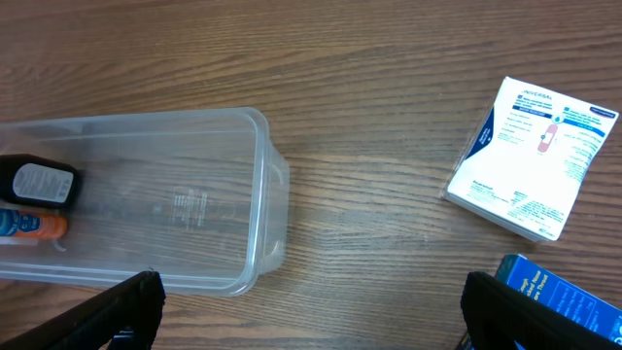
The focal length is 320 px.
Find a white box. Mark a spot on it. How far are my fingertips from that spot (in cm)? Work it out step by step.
Where the fingertips would meet: pixel (307, 289), depth ≈ 9.5 cm
White box: pixel (534, 159), depth ≈ 23.4 cm
Forward = object depth - fingertip depth = 23.4 - 9.5 = 13.9 cm
Right of the fingertips ≈ 16.9 cm
Down from the fingertips ≈ -4.5 cm
Total distance = √(forward² + right² + down²) = √(13.9² + 16.9² + (-4.5)²) = 22.3 cm
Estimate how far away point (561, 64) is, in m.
0.285
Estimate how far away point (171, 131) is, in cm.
28.5
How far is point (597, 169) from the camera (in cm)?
25.8
